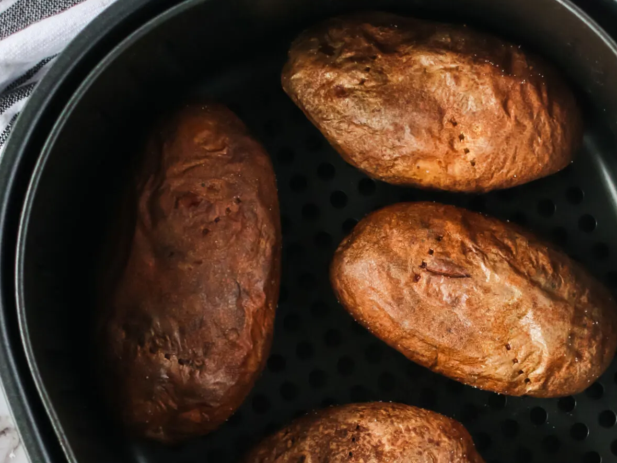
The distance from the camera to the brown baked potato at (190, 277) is 42 cm.
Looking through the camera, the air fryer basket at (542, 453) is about 45 cm away.
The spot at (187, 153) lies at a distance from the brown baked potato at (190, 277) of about 4 cm.
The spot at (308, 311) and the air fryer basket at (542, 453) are 9 cm apart.
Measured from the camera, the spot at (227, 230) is 42 cm away.
